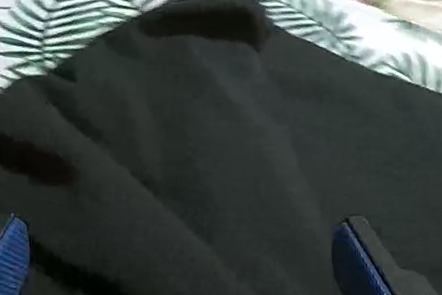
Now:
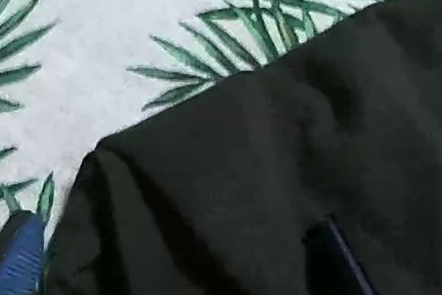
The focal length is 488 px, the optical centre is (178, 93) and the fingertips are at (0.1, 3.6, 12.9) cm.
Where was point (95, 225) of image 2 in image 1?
out of view
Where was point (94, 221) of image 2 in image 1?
out of view
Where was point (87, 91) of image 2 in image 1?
out of view
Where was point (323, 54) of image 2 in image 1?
[65, 66]
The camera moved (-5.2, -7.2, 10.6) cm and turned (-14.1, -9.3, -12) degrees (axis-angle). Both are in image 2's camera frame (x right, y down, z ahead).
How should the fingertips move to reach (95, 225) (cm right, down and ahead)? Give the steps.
Same point in image 1: out of view, so can't triangulate
Estimated depth ≈ 11.9 cm
Right of the camera = (x − centre x) × depth ÷ focal length = (95 − 178) × 11.9 ÷ 488 = -2.0 cm
Down from the camera = (y − centre y) × depth ÷ focal length = (225 − 93) × 11.9 ÷ 488 = 3.2 cm
From the fingertips = (right, down, depth) − fingertips = (-2.0, 3.2, 11.9) − (0.1, 3.6, 12.9) = (-2.1, -0.4, -1.0) cm
Would the fingertips close on that exact spot? maybe
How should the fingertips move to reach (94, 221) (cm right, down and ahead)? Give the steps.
Same point in image 1: out of view, so can't triangulate
Estimated depth ≈ 11.9 cm
Right of the camera = (x − centre x) × depth ÷ focal length = (94 − 178) × 11.9 ÷ 488 = -2.0 cm
Down from the camera = (y − centre y) × depth ÷ focal length = (221 − 93) × 11.9 ÷ 488 = 3.1 cm
From the fingertips = (right, down, depth) − fingertips = (-2.0, 3.1, 11.9) − (0.1, 3.6, 12.9) = (-2.1, -0.5, -1.0) cm
Would the fingertips close on that exact spot? maybe
